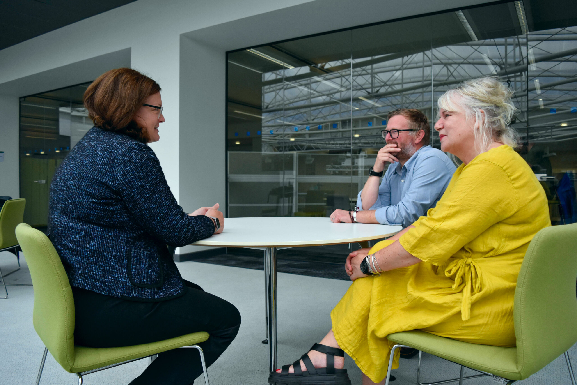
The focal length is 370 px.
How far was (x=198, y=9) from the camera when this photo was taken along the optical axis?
4.81 m

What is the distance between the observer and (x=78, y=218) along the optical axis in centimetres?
117

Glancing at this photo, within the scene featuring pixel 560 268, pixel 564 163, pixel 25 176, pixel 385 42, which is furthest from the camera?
pixel 25 176

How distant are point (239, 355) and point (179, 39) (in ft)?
13.8

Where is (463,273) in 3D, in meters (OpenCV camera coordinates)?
(0.56, 0.26, 1.20)

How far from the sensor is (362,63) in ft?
16.2

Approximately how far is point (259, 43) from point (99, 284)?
494 centimetres

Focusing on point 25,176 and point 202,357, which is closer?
point 202,357

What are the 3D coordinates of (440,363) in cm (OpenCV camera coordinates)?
(85, 96, 209)

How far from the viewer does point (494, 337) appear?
1.12 m

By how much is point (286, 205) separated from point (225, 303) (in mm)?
4123

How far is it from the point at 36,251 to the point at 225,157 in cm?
478

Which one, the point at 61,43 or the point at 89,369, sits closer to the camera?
the point at 89,369

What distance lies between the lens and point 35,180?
8.44m

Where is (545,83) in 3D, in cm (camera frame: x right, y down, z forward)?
(265, -112, 386)

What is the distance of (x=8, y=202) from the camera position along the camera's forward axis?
11.2ft

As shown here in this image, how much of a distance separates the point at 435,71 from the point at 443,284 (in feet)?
12.3

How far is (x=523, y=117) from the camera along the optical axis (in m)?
3.94

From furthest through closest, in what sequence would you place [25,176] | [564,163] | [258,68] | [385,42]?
1. [25,176]
2. [258,68]
3. [385,42]
4. [564,163]

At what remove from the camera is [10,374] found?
1.96m

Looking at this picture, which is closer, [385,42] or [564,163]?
[564,163]

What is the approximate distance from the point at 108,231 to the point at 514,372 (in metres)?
1.23

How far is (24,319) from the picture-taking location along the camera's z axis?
2.83 metres
